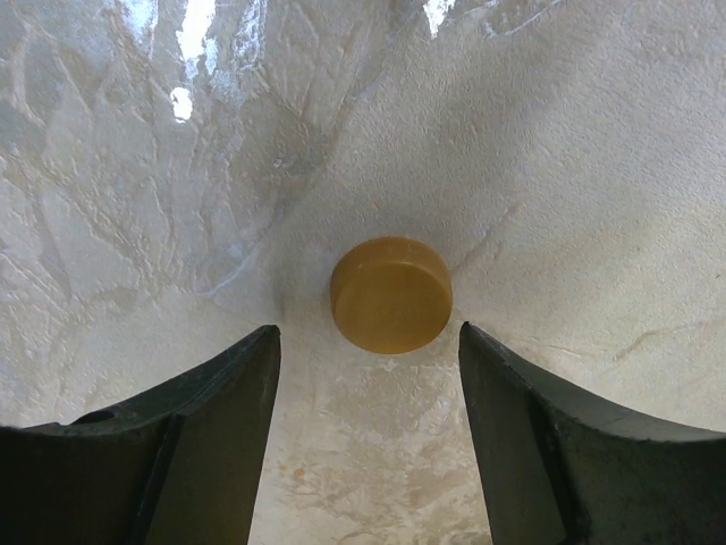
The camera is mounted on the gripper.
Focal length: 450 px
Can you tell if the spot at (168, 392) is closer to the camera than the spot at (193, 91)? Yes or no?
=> yes
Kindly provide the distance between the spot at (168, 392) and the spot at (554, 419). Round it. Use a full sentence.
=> The vector from the spot at (168, 392) to the spot at (554, 419) has a length of 7 centimetres.
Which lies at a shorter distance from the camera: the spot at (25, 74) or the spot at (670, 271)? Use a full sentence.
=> Between the spot at (25, 74) and the spot at (670, 271), the lens is nearest to the spot at (25, 74).
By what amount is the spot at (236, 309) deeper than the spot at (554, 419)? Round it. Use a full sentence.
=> The range offset of the spot at (236, 309) beyond the spot at (554, 419) is 8 centimetres.
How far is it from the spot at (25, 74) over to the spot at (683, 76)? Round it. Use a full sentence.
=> Going straight from the spot at (25, 74) to the spot at (683, 76) covers 17 centimetres.
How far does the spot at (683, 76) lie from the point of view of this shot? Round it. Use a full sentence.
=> The depth of the spot at (683, 76) is 12 centimetres.
